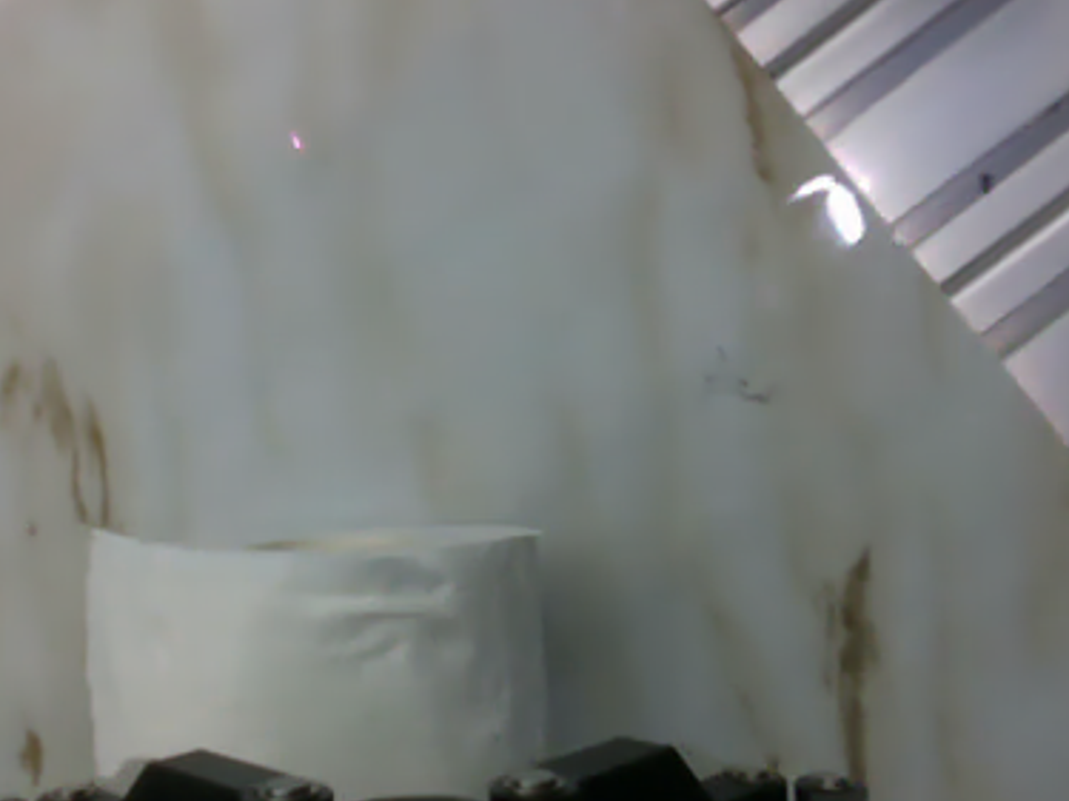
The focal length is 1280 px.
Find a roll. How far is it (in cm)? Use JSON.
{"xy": [326, 657], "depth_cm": 26.7}
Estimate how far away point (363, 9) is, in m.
0.378
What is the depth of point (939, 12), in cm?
37.1
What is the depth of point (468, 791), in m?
0.276
